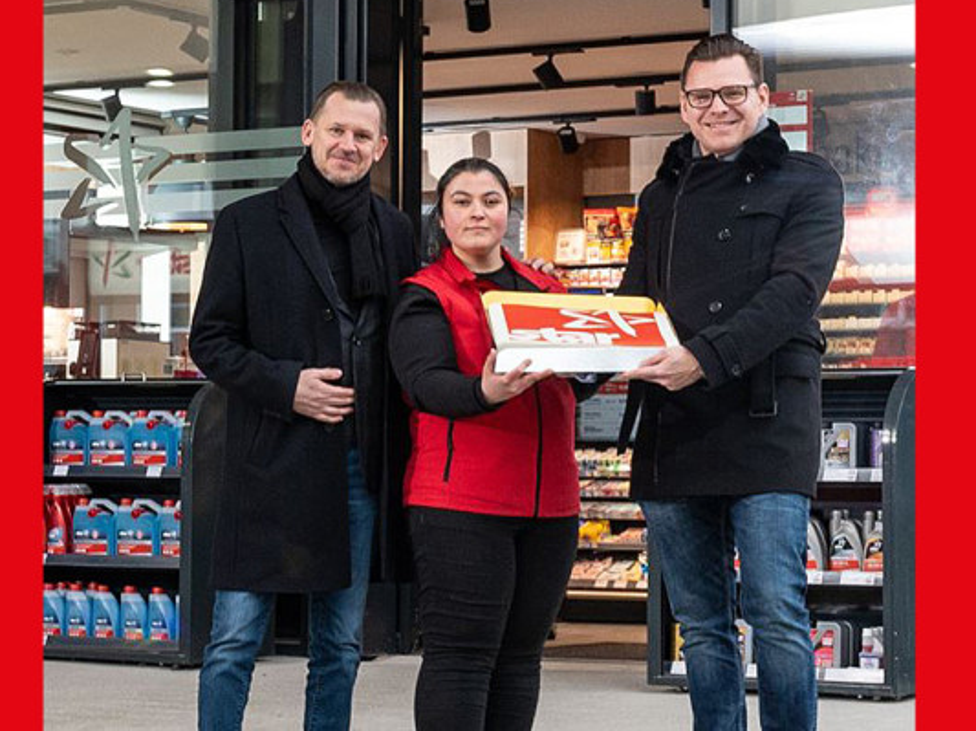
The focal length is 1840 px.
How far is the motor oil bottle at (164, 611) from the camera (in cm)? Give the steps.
Edges: (162, 587), (162, 642)
Physical span ≈ 20.2 cm
Apparent span = 642 - 587 = 55 px
Depth = focal length * physical span / apparent span = 1840 * 20.2 / 55 = 675.8 cm
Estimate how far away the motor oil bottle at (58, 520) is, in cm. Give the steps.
Edges: (58, 487), (58, 554)
Physical span ≈ 25.6 cm
Apparent span = 554 - 487 = 67 px
Depth = focal length * physical span / apparent span = 1840 * 25.6 / 67 = 703.0 cm
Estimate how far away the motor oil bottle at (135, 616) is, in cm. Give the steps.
Edges: (132, 586), (132, 640)
Physical span ≈ 20.2 cm
Apparent span = 640 - 586 = 54 px
Depth = focal length * physical span / apparent span = 1840 * 20.2 / 54 = 688.3 cm
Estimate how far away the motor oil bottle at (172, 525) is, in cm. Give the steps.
Edges: (170, 500), (170, 557)
Physical span ≈ 21.3 cm
Apparent span = 557 - 500 = 57 px
Depth = focal length * physical span / apparent span = 1840 * 21.3 / 57 = 687.6 cm
